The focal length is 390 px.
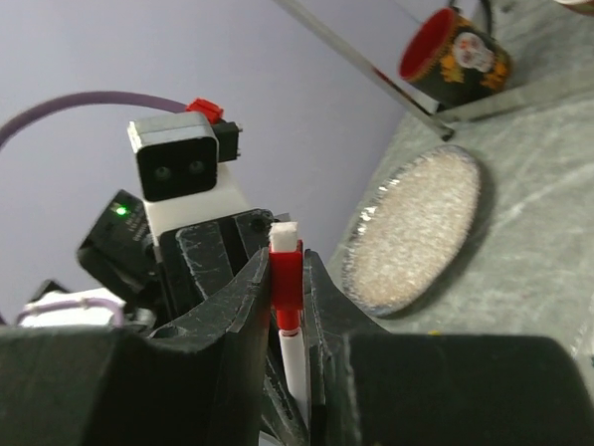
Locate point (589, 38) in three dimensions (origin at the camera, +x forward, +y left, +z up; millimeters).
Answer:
(449, -345, 218)

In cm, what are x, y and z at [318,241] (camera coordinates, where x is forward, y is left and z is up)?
(80.0, -4.5, -3.7)

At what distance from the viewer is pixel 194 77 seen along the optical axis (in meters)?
0.721

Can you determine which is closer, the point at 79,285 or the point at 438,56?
the point at 438,56

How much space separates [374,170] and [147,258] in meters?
0.645

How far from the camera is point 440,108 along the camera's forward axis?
0.595m

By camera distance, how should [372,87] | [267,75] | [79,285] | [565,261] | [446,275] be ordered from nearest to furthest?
1. [565,261]
2. [446,275]
3. [79,285]
4. [267,75]
5. [372,87]

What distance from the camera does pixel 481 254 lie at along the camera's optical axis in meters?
0.430

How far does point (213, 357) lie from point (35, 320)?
468 millimetres

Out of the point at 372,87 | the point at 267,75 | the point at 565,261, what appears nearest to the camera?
the point at 565,261

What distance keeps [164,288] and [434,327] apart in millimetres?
329

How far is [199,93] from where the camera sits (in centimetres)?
72.4

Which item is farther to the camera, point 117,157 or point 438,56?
point 117,157

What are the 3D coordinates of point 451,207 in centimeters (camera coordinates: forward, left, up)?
(50.5, -20.0, 2.0)

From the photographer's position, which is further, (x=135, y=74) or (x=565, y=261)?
(x=135, y=74)

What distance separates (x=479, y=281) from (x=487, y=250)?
0.037 m

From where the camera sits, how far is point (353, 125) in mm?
819

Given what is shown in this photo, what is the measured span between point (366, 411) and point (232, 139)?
0.667ft

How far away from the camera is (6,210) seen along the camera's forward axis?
25.06 inches

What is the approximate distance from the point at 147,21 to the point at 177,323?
761 mm

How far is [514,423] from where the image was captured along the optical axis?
30 mm

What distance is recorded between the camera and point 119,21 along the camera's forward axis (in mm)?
680

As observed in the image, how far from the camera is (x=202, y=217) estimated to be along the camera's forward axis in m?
0.217
